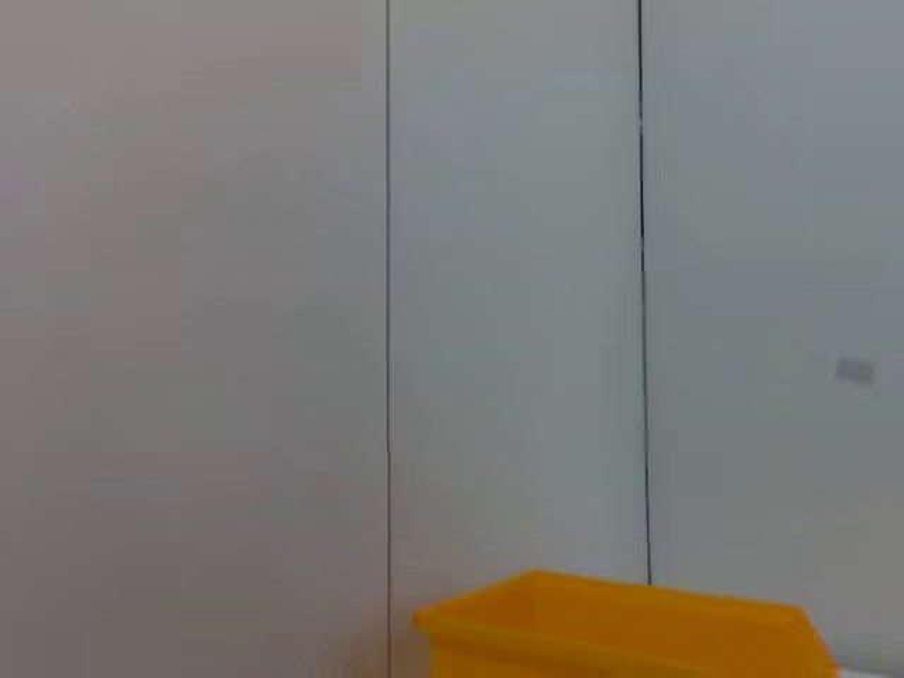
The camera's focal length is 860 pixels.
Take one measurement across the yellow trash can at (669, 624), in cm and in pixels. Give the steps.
Actual span ≈ 23.2 cm
Opposite edges: (413, 624), (811, 624)
Span in the image = 811 - 413 = 398 px
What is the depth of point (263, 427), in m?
0.492
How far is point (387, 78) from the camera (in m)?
0.591
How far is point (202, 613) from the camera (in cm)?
45.5
